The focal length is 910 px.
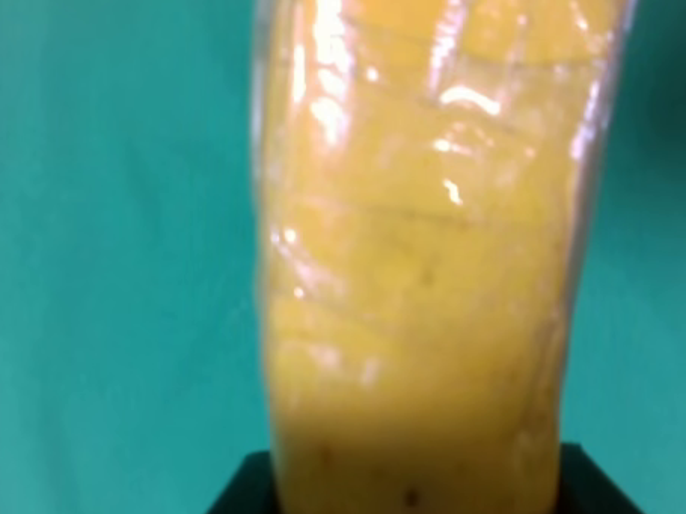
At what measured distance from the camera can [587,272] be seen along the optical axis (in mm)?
301

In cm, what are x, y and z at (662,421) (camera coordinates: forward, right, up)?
(30.6, 10.7, -5.5)

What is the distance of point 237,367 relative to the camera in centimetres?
30.7

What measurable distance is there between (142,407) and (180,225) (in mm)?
63

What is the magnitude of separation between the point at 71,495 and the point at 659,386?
0.665 feet

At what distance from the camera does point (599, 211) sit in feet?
0.978

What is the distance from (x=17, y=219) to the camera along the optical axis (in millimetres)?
304

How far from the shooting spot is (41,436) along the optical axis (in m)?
0.314

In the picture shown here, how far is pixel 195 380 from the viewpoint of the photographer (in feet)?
1.010

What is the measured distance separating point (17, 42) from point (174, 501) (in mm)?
159

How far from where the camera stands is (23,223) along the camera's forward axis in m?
0.304

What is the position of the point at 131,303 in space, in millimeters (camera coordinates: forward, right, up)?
(306, -70, -16)

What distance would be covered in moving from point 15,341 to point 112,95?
0.088 meters

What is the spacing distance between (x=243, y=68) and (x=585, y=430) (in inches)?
6.47

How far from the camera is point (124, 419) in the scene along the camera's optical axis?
0.311 meters

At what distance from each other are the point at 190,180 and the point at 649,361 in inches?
6.40

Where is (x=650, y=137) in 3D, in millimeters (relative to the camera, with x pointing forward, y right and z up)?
(295, 99, 38)

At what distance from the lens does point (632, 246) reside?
29.9 centimetres
